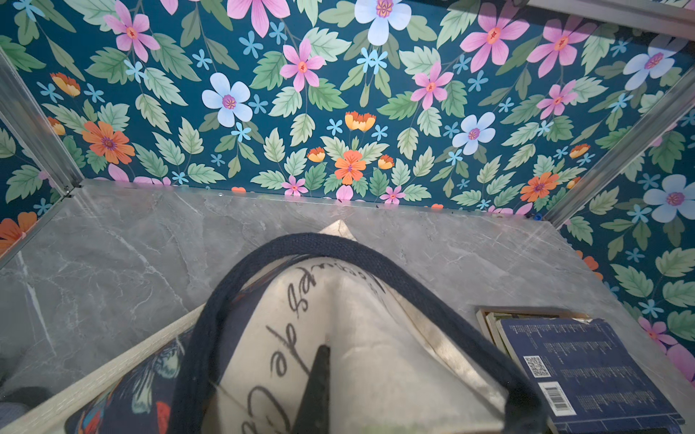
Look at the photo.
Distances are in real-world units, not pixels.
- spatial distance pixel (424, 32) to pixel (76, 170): 738 millimeters.
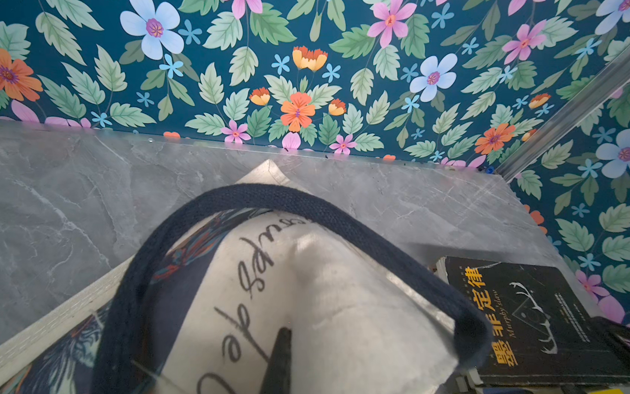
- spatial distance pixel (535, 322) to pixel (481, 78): 409 millimeters.
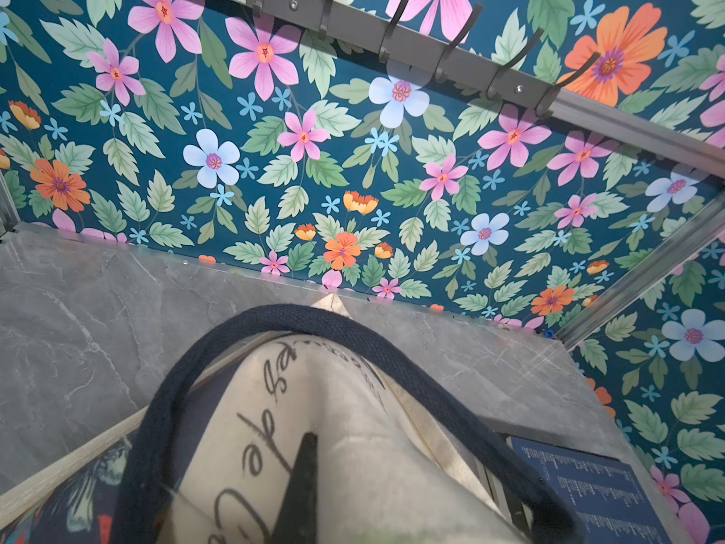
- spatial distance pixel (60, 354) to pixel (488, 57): 665 millimeters.
